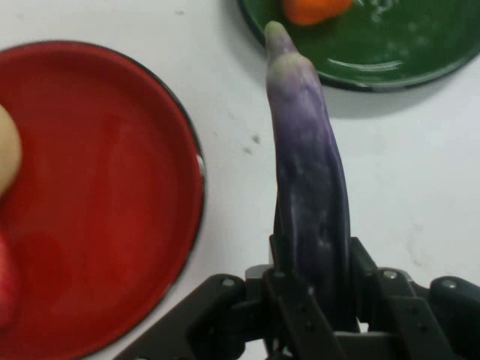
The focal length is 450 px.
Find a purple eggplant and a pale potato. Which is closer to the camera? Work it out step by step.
Purple eggplant: at (312, 200), depth ≈ 16.2 cm
Pale potato: at (10, 142), depth ≈ 34.1 cm
Compare the depths: 16.2 < 34.1
Answer: purple eggplant
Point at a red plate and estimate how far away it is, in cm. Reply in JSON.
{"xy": [100, 211], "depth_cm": 35.2}
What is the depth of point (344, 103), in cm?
36.2
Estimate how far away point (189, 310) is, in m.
0.12
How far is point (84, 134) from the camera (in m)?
0.36
